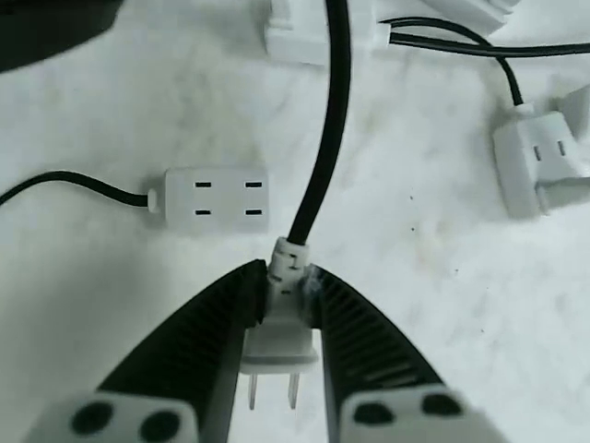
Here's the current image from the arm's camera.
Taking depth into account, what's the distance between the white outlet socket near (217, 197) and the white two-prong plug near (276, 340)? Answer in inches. Around 3 in.
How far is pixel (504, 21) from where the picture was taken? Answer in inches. Around 8 in.
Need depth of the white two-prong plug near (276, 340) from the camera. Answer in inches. Around 5 in.
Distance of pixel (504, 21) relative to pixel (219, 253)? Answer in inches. Around 7 in.
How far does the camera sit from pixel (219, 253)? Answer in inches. Around 8 in.
